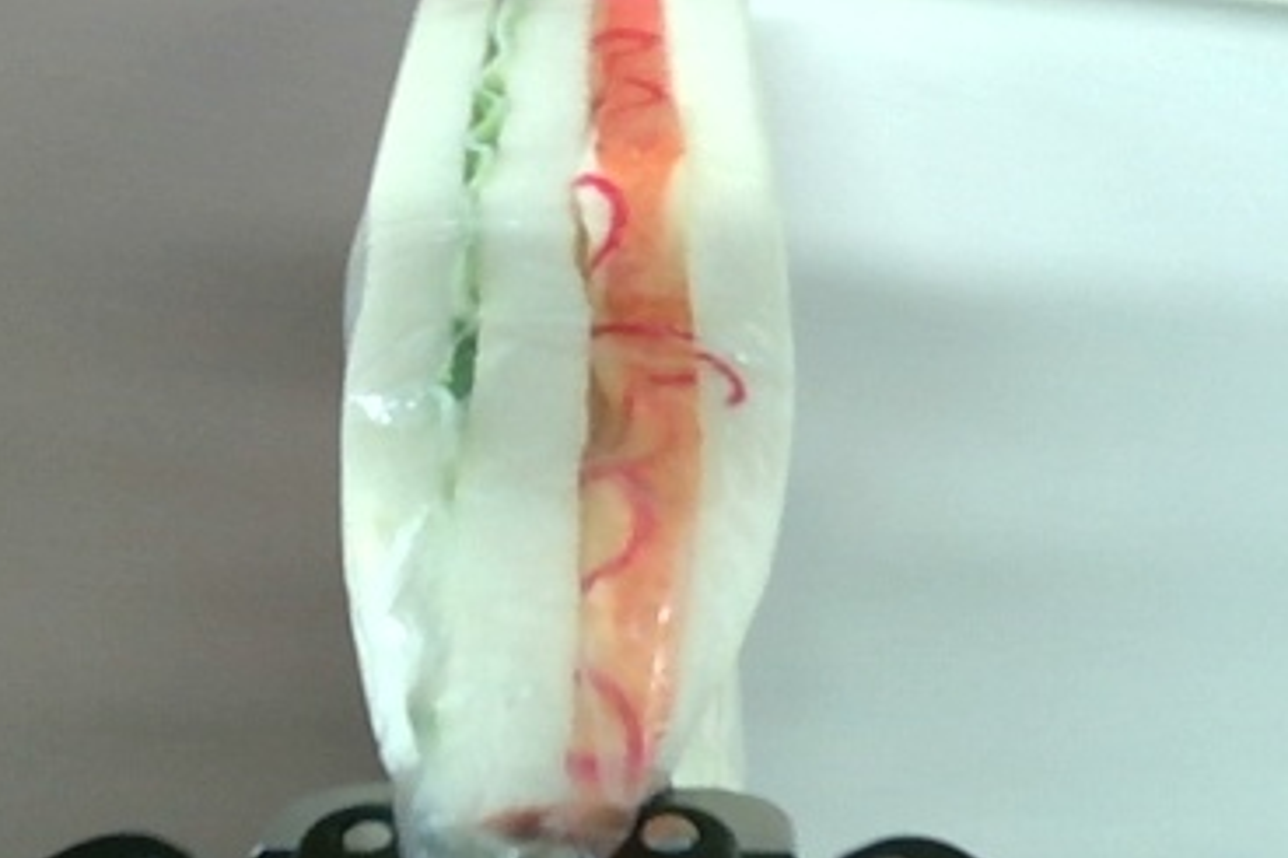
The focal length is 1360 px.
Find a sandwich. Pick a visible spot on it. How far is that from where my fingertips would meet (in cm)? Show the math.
Where the fingertips would meet: pixel (559, 730), depth ≈ 16.3 cm
Sandwich: pixel (568, 523), depth ≈ 12.6 cm
Forward = object depth - fingertip depth = 12.6 - 16.3 = -3.7 cm
Right of the fingertips ≈ 0.4 cm
Down from the fingertips ≈ -3.1 cm
Straight-line distance = √(forward² + right² + down²) = √((-3.7)² + 0.4² + (-3.1)²) = 4.8 cm
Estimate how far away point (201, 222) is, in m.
0.27
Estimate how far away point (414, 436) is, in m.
0.13
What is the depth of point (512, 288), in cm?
13.9
